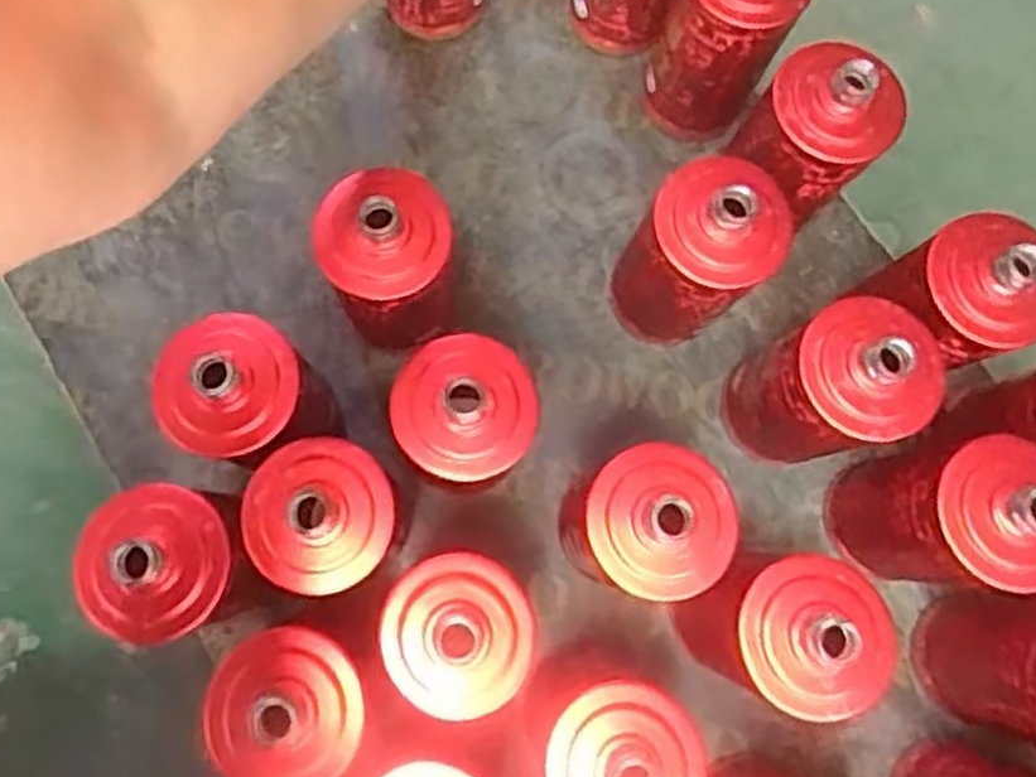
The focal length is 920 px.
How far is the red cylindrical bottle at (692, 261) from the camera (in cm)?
63.3
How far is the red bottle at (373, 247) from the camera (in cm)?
63.4
